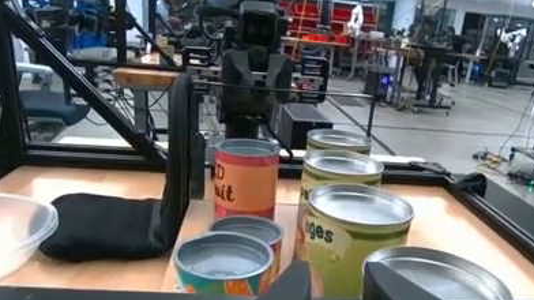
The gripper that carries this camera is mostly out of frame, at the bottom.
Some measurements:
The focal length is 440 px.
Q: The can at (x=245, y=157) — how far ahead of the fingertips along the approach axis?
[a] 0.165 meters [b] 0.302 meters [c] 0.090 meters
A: b
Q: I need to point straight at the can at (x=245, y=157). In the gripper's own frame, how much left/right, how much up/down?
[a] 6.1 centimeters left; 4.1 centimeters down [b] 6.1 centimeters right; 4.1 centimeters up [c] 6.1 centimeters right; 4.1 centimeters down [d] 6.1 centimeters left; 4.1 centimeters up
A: a
